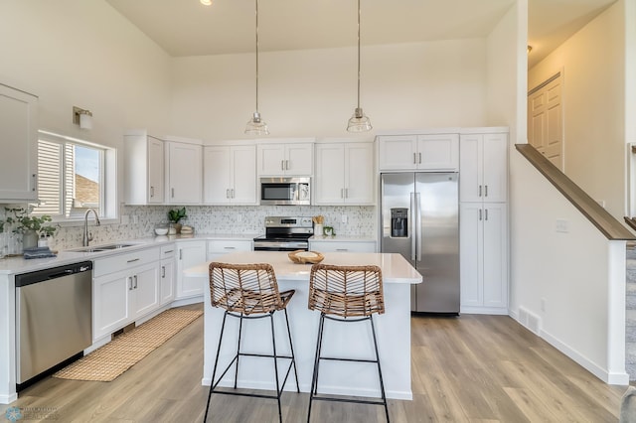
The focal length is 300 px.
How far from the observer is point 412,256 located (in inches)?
144

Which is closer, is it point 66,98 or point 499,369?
point 499,369

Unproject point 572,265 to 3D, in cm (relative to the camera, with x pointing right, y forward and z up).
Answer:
(225, 264, -48)

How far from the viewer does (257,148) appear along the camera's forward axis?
4.40m

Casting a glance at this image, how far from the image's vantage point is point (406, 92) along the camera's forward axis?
4.50 m

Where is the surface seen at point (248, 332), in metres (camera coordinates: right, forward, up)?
(-0.51, 2.21, -0.89)

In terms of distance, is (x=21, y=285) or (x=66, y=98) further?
(x=66, y=98)

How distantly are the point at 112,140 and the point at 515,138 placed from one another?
491cm

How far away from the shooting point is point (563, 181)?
2.86 metres

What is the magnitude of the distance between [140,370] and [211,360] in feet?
2.35

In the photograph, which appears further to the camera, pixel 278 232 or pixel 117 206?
pixel 278 232

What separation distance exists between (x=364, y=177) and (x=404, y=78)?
166 cm

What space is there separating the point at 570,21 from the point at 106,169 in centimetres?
618

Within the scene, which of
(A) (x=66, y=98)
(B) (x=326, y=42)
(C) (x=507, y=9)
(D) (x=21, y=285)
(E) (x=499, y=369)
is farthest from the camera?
(B) (x=326, y=42)

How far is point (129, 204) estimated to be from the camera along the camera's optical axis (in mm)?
3904

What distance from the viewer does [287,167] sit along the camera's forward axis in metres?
4.32

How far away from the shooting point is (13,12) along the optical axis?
2.62 meters

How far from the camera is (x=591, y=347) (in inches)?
94.9

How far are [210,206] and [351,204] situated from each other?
223 cm

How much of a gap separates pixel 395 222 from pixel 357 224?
94cm

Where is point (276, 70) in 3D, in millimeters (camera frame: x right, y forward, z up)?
(-652, 4738, 2224)

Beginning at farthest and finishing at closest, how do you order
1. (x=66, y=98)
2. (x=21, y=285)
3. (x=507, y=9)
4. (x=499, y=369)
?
(x=507, y=9) > (x=66, y=98) > (x=499, y=369) > (x=21, y=285)

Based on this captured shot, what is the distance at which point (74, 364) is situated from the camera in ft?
8.23
